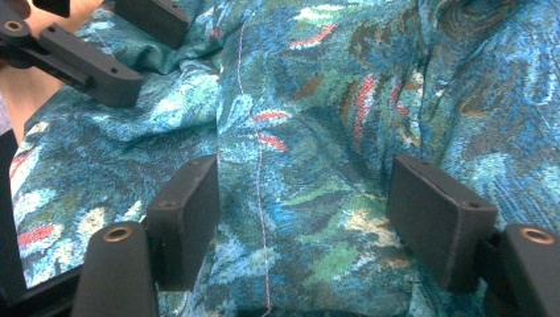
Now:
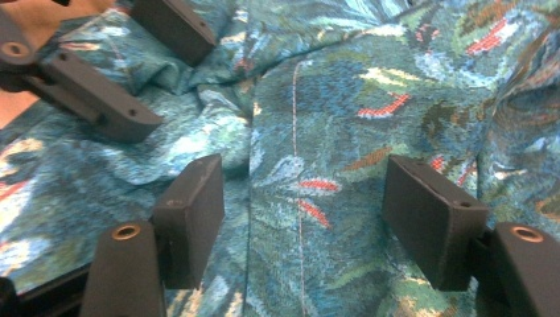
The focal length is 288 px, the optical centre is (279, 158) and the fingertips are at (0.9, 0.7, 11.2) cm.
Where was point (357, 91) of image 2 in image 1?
[290, 30]
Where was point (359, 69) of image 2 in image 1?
[293, 12]
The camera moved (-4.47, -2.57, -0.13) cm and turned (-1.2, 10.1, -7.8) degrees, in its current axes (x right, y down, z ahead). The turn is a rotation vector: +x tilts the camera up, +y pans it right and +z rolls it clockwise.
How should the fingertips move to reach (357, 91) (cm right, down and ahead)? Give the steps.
Match in image 1: (290, 30)
Lens distortion: small
Without the rotation = (290, 30) rotated by (1.2, -10.1, 7.8) degrees = (257, 21)
Parallax in x = 257 - 357 = -100 px
Pixels from centre = 257 - 279 = -22 px
Depth = (focal length * move right - pixels from centre * move ahead) / parallax = (288 * (-4.47) - (-22) * (-0.13)) / (-100) = (-1287.36 - 2.86) / (-100) = -1290.22 / (-100) = 12.9 cm
Right of the camera = (x - centre x) * depth / focal length = (357 - 279) * 12.9 / 288 = 3.5 cm
Down from the camera = (y - centre y) * depth / focal length = (91 - 158) * 12.9 / 288 = -3.0 cm
From the fingertips = (right, down, depth) - fingertips = (3.5, -3.0, 12.9) - (0.9, 0.7, 11.2) = (2.6, -3.7, 1.7) cm
If I closed now, would that point be between the fingertips? no
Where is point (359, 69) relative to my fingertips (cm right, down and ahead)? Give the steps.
Match in image 1: (293, 12)
Lens distortion: small
Without the rotation = (293, 12) rotated by (1.2, -10.1, 7.8) degrees = (263, 4)
Parallax in x = 263 - 359 = -96 px
Pixels from centre = 263 - 279 = -16 px
Depth = (focal length * move right - pixels from centre * move ahead) / parallax = (288 * (-4.47) - (-16) * (-0.13)) / (-96) = (-1287.36 - 2.08) / (-96) = -1289.44 / (-96) = 13.4 cm
Right of the camera = (x - centre x) * depth / focal length = (359 - 279) * 13.4 / 288 = 3.7 cm
Down from the camera = (y - centre y) * depth / focal length = (69 - 158) * 13.4 / 288 = -4.1 cm
From the fingertips = (right, down, depth) - fingertips = (3.7, -4.1, 13.4) - (0.9, 0.7, 11.2) = (2.8, -4.8, 2.2) cm
If I closed now, would that point be between the fingertips? no
